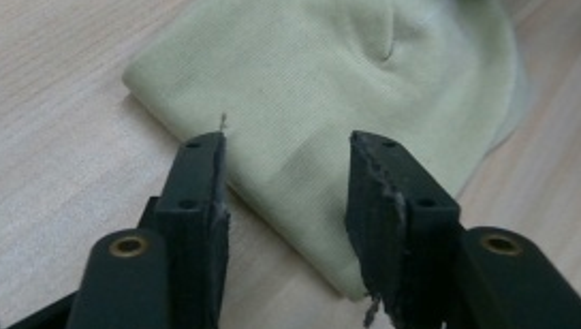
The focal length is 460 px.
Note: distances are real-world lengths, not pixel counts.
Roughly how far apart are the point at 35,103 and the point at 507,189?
0.13 m

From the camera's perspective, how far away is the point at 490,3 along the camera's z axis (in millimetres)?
142

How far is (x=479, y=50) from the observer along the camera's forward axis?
13.6 cm

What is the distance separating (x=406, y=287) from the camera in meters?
0.07

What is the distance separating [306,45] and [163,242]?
0.205 ft

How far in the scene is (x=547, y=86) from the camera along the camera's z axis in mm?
158

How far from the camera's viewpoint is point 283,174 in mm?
99

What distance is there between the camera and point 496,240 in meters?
0.07

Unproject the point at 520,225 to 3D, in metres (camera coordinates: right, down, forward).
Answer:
(0.064, 0.017, 0.136)

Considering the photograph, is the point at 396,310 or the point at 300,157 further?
the point at 300,157

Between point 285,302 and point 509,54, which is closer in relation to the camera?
point 285,302

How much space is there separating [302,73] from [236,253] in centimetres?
4.5

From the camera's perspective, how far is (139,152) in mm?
114

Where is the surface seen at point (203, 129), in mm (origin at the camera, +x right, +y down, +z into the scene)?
(-19, -8, 98)

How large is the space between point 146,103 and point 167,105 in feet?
0.03

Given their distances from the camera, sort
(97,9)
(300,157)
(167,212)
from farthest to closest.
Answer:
(97,9), (300,157), (167,212)

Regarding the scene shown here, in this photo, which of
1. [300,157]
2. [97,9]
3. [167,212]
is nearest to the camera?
[167,212]

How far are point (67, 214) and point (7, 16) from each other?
0.06 m

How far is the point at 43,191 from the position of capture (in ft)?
0.34

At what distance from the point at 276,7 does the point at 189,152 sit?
46mm

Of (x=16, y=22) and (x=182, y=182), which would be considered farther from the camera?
(x=16, y=22)

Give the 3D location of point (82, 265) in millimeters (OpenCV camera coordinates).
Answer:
(-47, 23, 102)

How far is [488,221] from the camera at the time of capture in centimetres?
13.0
